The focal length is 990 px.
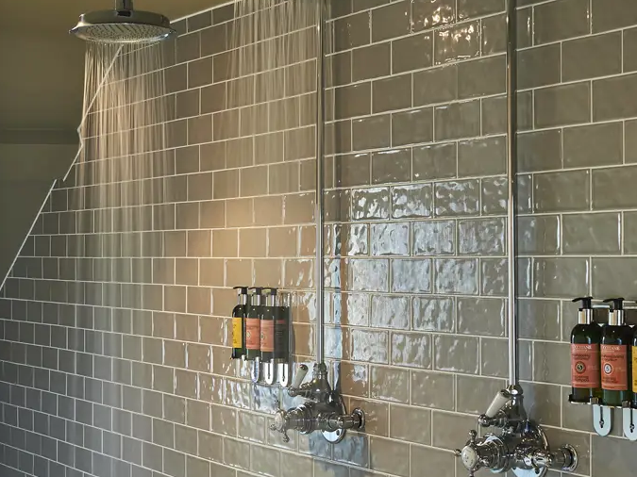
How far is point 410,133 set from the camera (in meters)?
2.41

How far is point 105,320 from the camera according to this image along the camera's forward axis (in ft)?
11.5

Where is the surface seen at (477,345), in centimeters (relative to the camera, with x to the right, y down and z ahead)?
(36, 24, 222)

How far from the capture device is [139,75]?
3.16 m

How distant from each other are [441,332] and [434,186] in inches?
13.6

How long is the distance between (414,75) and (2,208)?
6.03 feet

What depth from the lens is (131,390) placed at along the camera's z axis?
340 centimetres

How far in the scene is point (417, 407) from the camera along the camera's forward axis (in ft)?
7.81

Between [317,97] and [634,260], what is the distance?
1103 mm

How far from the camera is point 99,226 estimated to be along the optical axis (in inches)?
131

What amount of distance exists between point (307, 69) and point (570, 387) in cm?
116

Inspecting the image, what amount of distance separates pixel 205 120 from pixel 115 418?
1111 millimetres

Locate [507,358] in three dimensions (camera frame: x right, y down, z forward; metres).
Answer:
(0.41, 0.26, 2.15)

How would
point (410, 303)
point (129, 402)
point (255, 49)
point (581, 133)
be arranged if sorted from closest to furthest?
point (581, 133) → point (410, 303) → point (255, 49) → point (129, 402)

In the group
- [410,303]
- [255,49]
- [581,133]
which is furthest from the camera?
[255,49]

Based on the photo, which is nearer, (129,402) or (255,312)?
(255,312)

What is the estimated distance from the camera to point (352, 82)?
260 centimetres

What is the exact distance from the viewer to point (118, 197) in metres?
3.30

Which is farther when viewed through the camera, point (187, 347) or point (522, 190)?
point (187, 347)

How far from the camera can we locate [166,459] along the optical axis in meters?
3.24

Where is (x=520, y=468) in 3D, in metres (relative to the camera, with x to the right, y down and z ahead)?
(0.43, 0.49, 2.07)

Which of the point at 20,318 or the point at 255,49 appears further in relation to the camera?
the point at 20,318

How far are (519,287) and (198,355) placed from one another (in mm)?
1308
